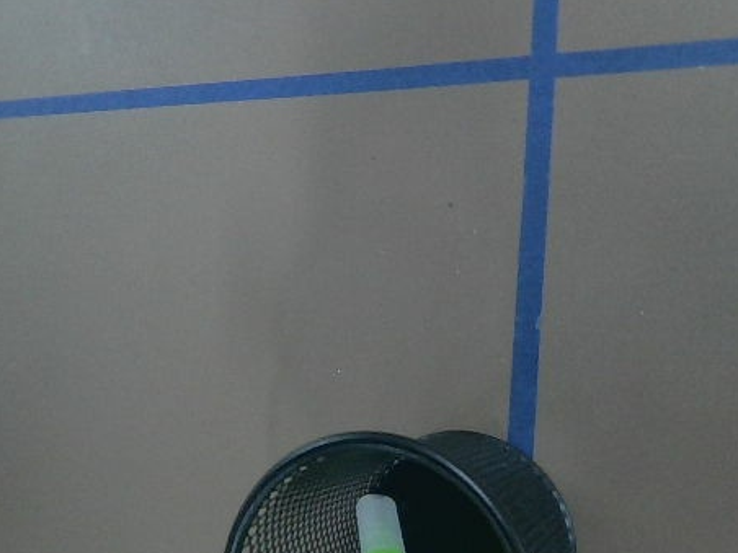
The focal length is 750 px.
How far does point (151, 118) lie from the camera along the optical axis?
14.75 inches

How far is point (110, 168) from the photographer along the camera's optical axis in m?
0.380

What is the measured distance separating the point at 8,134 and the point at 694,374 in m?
0.363

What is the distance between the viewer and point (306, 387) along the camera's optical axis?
321 mm

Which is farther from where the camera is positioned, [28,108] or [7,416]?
[28,108]

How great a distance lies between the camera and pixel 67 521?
0.359 meters

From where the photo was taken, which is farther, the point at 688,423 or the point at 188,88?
the point at 188,88

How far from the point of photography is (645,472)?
0.874ft

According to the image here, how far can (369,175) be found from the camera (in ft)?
1.063

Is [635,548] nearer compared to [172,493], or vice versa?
[635,548]

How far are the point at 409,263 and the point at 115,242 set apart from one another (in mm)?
155

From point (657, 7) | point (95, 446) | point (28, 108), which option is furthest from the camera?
point (28, 108)

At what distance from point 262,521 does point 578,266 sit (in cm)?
14.8

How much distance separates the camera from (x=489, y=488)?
213 mm

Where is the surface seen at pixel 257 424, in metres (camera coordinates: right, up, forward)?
(-0.049, -0.065, 0.327)

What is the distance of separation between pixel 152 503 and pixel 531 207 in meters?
0.213

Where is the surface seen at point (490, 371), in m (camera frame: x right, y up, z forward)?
(0.047, -0.037, 0.292)

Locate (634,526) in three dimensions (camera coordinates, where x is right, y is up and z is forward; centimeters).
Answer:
(9.3, -8.7, 26.5)

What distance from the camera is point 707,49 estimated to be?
0.279 metres

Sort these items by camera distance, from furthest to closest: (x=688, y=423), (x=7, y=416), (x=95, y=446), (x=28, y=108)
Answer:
1. (x=28, y=108)
2. (x=7, y=416)
3. (x=95, y=446)
4. (x=688, y=423)

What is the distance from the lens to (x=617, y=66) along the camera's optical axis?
0.291 metres

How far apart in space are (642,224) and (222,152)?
19.0 cm

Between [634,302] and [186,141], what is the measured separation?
218 mm
